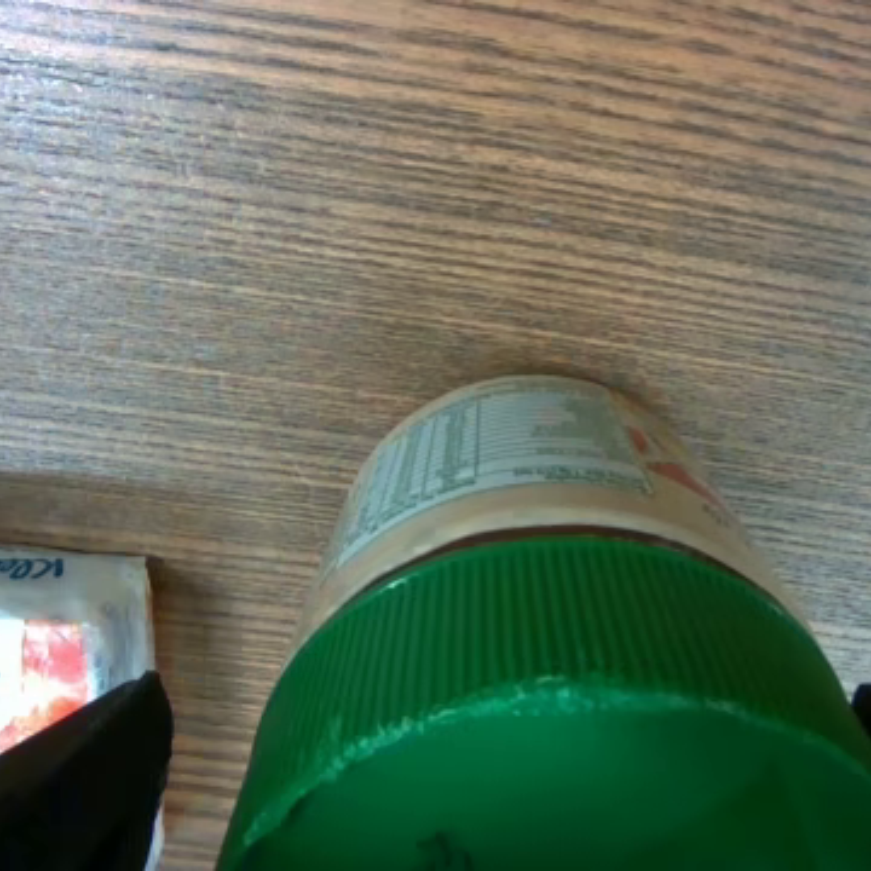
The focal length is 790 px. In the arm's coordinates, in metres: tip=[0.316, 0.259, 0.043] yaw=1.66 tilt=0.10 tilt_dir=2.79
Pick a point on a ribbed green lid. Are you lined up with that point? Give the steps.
Ribbed green lid: at (557, 705)
Going straight down, the gripper lands at: (492, 525)
Gap right in the image ~ 0.003 m
Gap up in the image ~ 0.025 m (as if seen from straight overhead; perspective puts the point's pixel below the landing spot)
Image right, in the arm's axes = (cos(yaw), sin(yaw)) = (cos(1.66), sin(1.66)) = (-0.089, 0.996)
Image up, in the arm's axes = (-sin(yaw), cos(yaw)) = (-0.996, -0.089)
Move = gap right * image right + gap up * image up = 0.003 * (-0.089, 0.996) + 0.025 * (-0.996, -0.089) = (-0.025, 0.001) m
Target = tip + move = (0.316, 0.259) + (-0.025, 0.001) = (0.291, 0.260) m
Length of the move = sqrt((-0.025)**2 + 0.001**2) = 0.025 m
Lined up (within 0.02 m)? 0.025 >= 0.02, so no
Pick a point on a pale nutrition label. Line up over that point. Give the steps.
Pale nutrition label: at (538, 431)
Going straight down, the gripper lands at: (492, 525)
Gap right in the image ~ 0.006 m
Gap up in the image ~ 0.029 m
Image right, in the arm's axes = (cos(yaw), sin(yaw)) = (cos(1.66), sin(1.66)) = (-0.089, 0.996)
Image up, in the arm's axes = (-sin(yaw), cos(yaw)) = (-0.996, -0.089)
Move = gap right * image right + gap up * image up = 0.006 * (-0.089, 0.996) + 0.029 * (-0.996, -0.089) = (-0.029, 0.003) m
Target = tip + move = (0.316, 0.259) + (-0.029, 0.003) = (0.287, 0.262) m
Length of the move = sqrt((-0.029)**2 + 0.003**2) = 0.029 m
Already lined up (within 0.02 m)? 0.029 >= 0.02, so no
